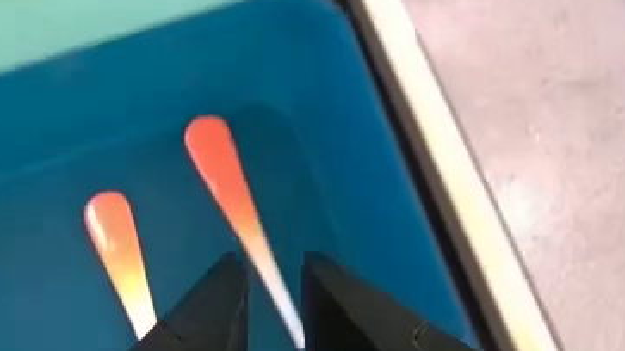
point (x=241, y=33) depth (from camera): 18.2 cm
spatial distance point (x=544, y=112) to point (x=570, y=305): 38.2 cm
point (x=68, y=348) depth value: 19.9 cm
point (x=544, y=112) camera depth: 120.7 cm
